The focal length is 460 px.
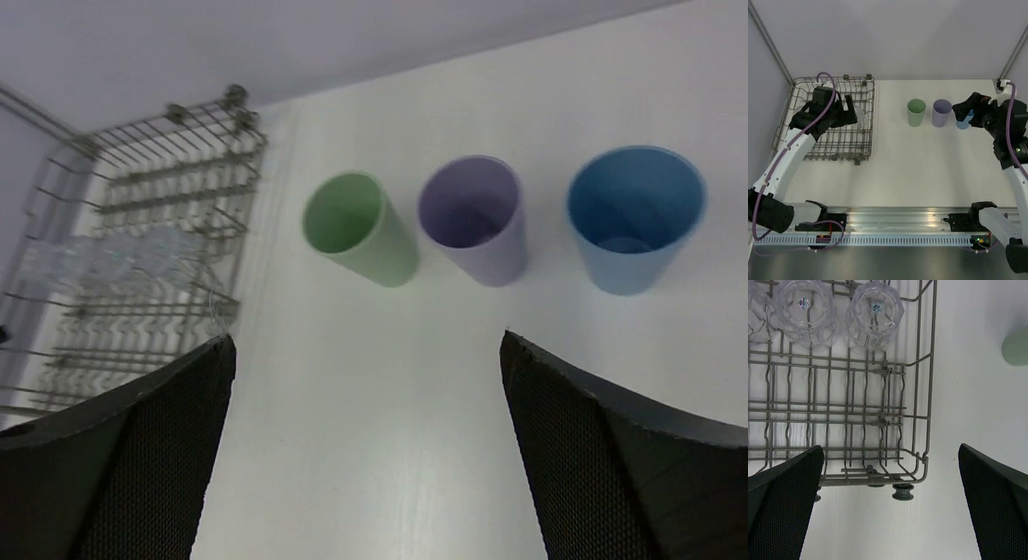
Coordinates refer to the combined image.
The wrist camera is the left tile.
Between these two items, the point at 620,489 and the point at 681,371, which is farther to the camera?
the point at 681,371

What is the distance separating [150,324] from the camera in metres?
0.66

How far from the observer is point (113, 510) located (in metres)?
0.08

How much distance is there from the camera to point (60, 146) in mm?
866

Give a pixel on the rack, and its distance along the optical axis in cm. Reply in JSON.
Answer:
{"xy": [162, 175], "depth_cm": 76.6}

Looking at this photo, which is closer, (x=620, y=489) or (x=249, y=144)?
(x=620, y=489)

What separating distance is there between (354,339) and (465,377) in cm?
13.2

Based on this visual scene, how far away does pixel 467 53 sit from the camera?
594 mm

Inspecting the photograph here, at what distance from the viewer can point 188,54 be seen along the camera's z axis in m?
0.65

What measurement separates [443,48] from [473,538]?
0.57 meters

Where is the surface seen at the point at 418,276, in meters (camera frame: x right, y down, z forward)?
(0.051, -0.004, 0.507)

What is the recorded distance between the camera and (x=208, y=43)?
0.63m

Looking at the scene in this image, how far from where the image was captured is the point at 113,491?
79 millimetres

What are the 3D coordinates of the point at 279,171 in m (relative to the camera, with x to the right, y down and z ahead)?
(-0.134, -0.157, 0.659)

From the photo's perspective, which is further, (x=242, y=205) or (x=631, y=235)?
(x=242, y=205)

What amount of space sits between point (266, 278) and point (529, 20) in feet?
1.50

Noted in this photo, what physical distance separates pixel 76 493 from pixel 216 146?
2.427 ft

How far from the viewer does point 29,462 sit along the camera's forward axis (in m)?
0.06
